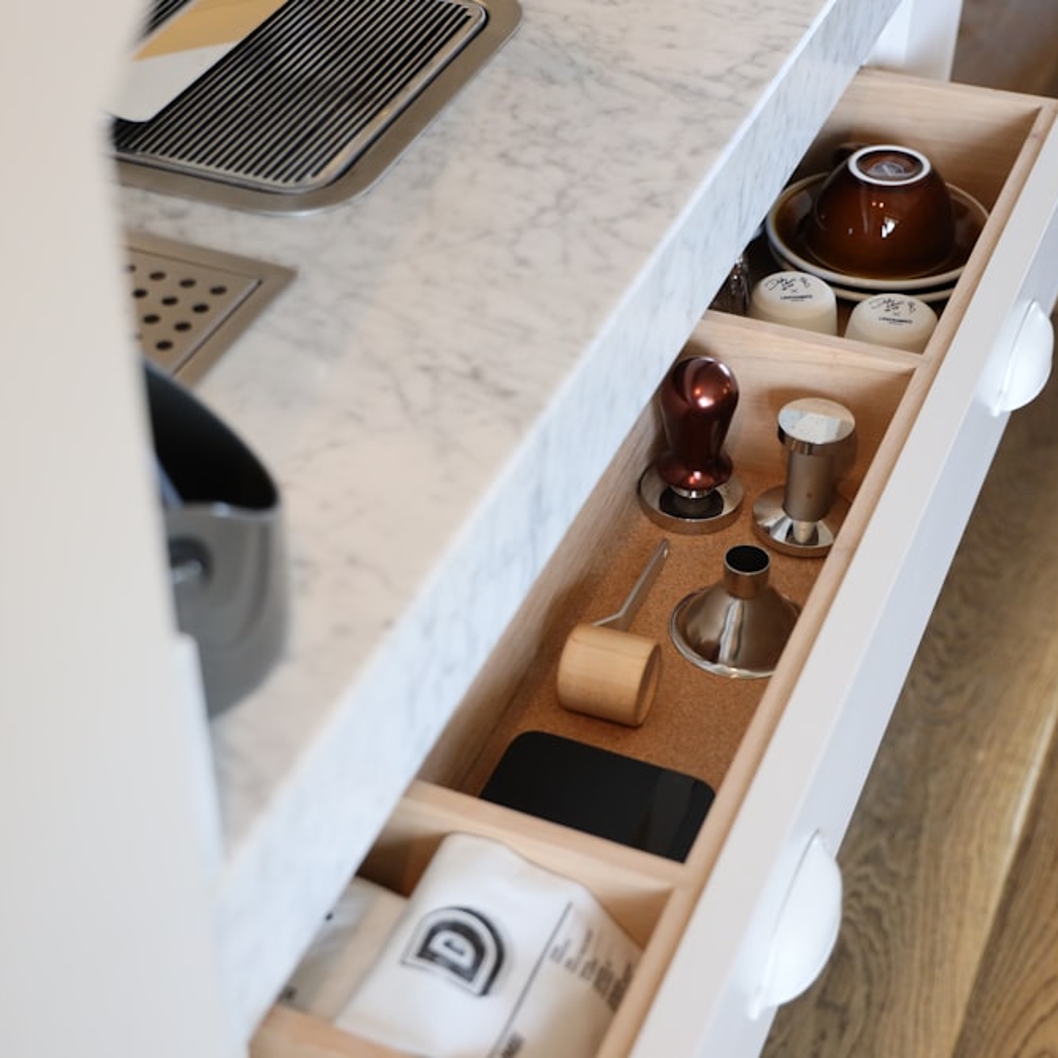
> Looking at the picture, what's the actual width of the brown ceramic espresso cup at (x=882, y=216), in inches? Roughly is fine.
Close to 4 in.
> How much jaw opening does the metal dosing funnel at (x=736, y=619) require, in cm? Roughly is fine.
7 cm wide.
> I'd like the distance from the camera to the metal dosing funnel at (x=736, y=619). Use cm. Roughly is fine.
The depth is 136 cm.
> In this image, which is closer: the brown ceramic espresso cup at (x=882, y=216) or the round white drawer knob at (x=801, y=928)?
Going with the round white drawer knob.
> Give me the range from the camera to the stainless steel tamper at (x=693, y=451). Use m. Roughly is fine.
It's roughly 1.44 m from the lens.
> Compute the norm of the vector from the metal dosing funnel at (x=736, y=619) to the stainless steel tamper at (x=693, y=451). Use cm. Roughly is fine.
Approximately 12 cm.
